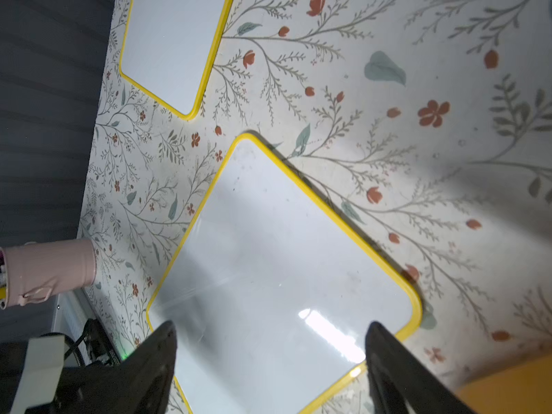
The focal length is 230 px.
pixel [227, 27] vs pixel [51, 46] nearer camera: Pixel [227, 27]
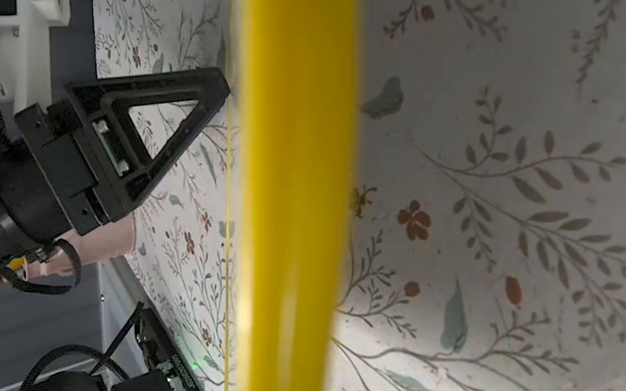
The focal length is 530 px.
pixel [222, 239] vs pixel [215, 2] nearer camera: Pixel [215, 2]
